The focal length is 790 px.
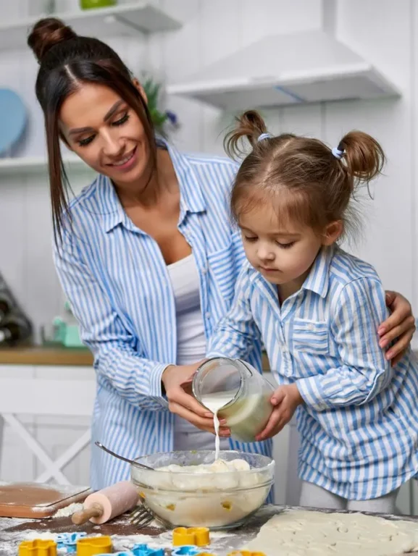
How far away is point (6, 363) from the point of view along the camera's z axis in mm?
3045

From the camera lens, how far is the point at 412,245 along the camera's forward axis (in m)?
2.97

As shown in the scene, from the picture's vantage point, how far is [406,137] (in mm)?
2938

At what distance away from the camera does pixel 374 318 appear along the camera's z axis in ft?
4.73

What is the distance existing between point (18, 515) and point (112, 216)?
0.72 m

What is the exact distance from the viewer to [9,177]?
11.8 ft

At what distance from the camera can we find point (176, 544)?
1.08 m

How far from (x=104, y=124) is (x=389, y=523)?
0.93 meters

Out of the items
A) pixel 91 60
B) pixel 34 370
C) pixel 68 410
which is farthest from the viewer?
pixel 34 370

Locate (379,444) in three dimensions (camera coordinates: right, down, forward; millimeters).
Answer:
(317, 309, 1469)

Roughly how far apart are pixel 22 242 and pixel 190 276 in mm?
2046

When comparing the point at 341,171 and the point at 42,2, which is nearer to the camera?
the point at 341,171

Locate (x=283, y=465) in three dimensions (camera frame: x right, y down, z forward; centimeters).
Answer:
(25, 62, 262)

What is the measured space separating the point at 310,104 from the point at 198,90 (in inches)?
20.0

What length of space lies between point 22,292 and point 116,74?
2139 mm

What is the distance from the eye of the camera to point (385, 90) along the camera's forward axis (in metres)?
2.85

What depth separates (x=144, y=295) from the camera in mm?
1726

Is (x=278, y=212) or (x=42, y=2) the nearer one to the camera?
(x=278, y=212)

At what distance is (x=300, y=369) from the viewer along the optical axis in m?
1.50

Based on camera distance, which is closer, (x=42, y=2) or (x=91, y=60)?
(x=91, y=60)

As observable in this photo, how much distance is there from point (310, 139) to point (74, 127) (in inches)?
19.0

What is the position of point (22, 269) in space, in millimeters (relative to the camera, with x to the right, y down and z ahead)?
(-845, -38, 3600)

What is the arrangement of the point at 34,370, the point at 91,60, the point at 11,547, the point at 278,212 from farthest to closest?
the point at 34,370 > the point at 91,60 > the point at 278,212 > the point at 11,547
